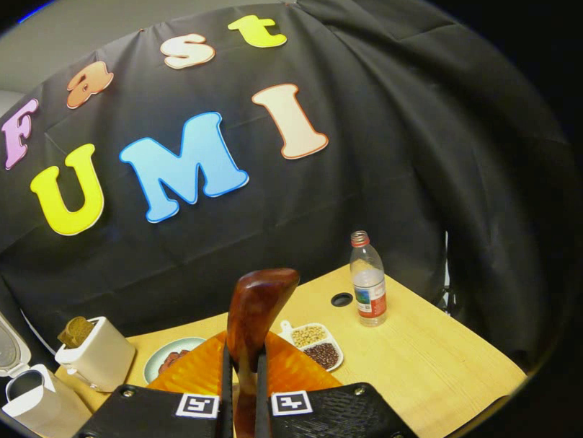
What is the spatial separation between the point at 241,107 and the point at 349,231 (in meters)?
0.604

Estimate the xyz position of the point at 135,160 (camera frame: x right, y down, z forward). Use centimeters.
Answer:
(-48.5, -22.6, 60.3)

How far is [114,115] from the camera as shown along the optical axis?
0.557m

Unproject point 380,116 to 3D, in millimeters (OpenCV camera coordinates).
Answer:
(334, -406, 709)

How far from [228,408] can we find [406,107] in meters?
0.870

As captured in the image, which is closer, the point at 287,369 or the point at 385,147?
the point at 287,369

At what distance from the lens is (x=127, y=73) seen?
0.548 m

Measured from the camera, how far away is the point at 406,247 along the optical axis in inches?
28.52

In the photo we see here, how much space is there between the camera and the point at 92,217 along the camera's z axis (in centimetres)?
56.7

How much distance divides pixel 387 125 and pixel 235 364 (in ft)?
2.791

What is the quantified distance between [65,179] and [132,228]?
0.357 metres

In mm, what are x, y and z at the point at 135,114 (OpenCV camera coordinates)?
(-498, -424, 584)

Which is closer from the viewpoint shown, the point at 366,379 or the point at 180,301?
the point at 366,379

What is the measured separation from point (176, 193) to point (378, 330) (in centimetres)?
68.9

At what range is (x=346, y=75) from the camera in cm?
70.4

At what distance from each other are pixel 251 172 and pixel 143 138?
38.8cm

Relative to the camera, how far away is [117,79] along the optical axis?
0.536 meters

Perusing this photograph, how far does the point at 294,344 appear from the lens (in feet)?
1.344

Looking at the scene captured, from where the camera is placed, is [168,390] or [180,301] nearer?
[168,390]

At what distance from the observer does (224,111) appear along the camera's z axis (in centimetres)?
67.0

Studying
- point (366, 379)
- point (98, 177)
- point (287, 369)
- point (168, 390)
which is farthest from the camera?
point (98, 177)

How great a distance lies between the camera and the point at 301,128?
28.96 inches

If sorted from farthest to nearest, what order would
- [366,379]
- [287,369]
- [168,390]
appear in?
[366,379] → [287,369] → [168,390]
